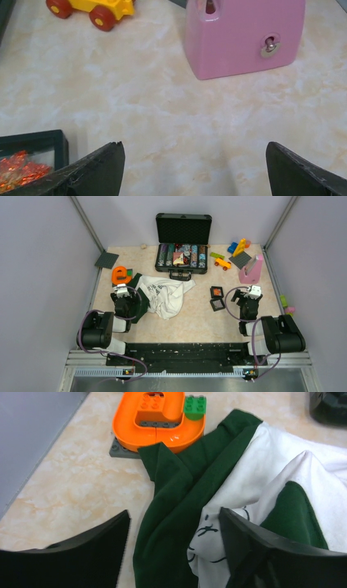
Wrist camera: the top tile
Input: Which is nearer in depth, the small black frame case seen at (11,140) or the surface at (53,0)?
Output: small black frame case seen at (11,140)
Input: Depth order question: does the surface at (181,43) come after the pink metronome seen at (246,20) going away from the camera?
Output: Yes.
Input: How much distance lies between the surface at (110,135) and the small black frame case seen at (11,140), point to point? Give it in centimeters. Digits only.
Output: 7.5
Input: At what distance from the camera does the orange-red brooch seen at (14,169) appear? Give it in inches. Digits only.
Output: 8.6
